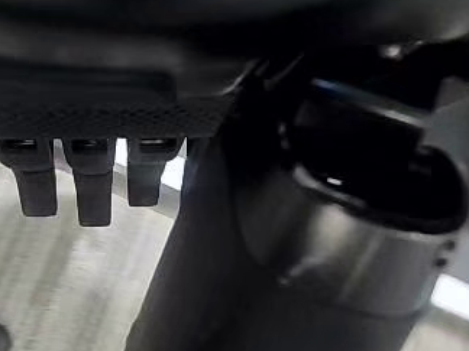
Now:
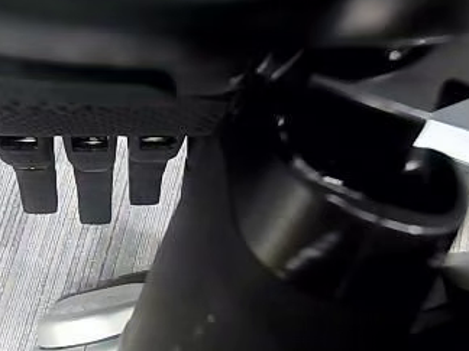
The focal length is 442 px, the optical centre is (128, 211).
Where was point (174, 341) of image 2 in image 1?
on the gripper
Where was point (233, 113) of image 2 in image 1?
on the gripper
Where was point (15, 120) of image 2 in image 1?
on the gripper
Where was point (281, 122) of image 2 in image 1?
on the gripper
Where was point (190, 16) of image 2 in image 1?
on the gripper
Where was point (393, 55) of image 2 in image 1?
on the gripper
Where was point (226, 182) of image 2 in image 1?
on the gripper
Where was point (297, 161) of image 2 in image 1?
on the gripper
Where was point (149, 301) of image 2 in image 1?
on the gripper
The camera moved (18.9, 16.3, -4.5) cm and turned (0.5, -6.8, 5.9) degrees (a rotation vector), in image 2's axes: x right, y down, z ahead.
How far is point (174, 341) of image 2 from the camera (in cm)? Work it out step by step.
Match in image 1: it moves with the camera, so can't triangulate
Estimated depth ≈ 8.0 cm
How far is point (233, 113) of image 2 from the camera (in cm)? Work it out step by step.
Match in image 1: it moves with the camera, so can't triangulate
Estimated depth ≈ 7.0 cm
